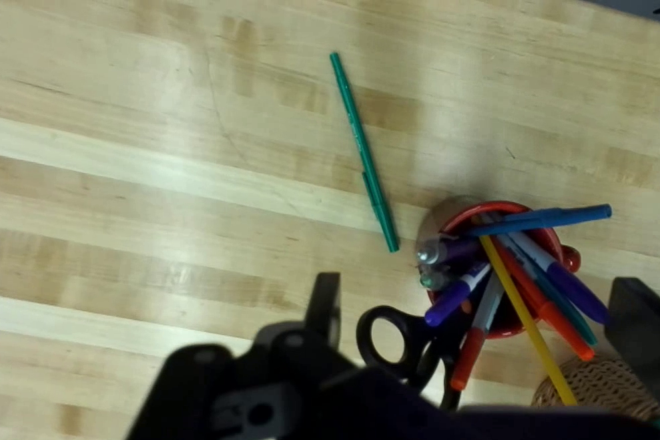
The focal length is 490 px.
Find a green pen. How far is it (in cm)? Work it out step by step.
Position in the image: (363, 147)
Edges: (331, 53), (395, 252)
Size in pixels = √((395 − 331)² + (252 − 53)²) = 209 px
Real size ≈ 15.4 cm
Depth = focal length × real size / size in pixels = 490 × 15.4 / 209 = 36.1 cm
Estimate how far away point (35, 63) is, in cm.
34.0
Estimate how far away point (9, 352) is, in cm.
37.6
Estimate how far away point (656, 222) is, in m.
0.407
